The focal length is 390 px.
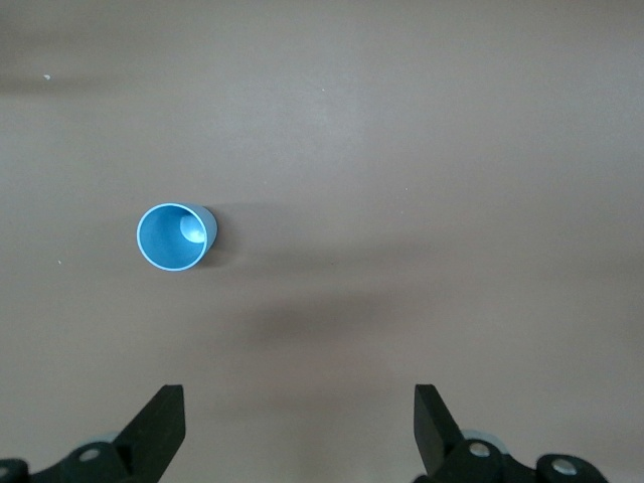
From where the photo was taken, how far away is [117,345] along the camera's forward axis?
0.58 meters

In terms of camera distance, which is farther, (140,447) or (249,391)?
(249,391)

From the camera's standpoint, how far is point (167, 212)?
0.49 m

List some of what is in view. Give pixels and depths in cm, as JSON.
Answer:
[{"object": "blue cup", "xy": [177, 237], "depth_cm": 52.6}]

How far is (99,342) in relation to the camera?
1.891ft

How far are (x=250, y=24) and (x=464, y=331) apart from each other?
1.728 feet

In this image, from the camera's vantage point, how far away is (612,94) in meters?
0.53

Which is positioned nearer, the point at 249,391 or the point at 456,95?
the point at 456,95

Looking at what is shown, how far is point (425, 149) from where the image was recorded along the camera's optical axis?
1.761 feet

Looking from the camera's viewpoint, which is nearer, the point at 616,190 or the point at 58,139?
the point at 58,139

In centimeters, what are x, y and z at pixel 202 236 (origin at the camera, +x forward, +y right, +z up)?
(54.3, -17.0, 1.2)

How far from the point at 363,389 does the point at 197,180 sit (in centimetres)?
40.1

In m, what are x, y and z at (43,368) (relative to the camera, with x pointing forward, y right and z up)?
(0.581, -0.423, -0.185)

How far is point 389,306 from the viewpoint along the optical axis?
22.94 inches

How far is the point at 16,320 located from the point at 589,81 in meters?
0.88

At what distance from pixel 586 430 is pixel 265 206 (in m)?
0.64

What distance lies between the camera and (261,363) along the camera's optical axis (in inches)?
23.37

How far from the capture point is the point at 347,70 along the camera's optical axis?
1.677ft
